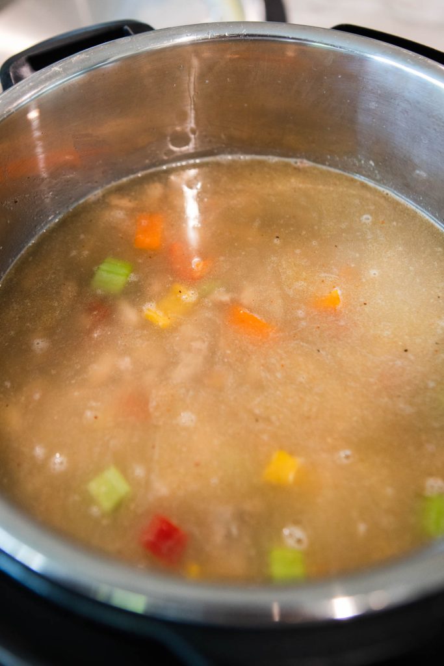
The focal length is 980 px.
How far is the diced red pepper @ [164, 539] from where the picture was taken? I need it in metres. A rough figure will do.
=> 0.33 m, roughly.
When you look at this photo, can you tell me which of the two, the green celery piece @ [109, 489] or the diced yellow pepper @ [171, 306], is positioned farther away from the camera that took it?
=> The farther one is the diced yellow pepper.
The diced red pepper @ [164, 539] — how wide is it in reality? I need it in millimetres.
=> Roughly 16 mm.
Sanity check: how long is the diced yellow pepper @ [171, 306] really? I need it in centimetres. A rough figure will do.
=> That's around 2 cm.
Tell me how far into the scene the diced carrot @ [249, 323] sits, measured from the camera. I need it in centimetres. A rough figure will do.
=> The diced carrot @ [249, 323] sits about 40 cm away.
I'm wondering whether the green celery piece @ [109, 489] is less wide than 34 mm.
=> Yes
